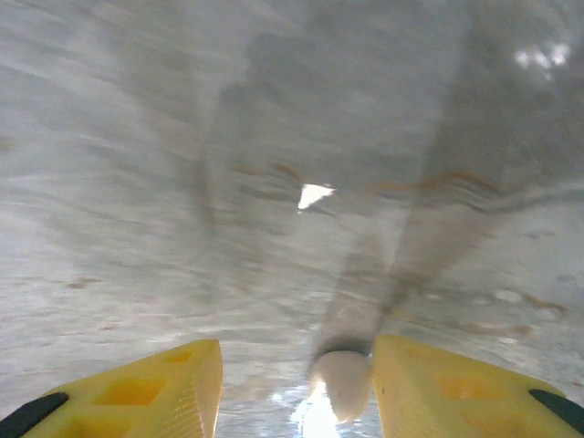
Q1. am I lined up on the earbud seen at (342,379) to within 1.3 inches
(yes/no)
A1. yes

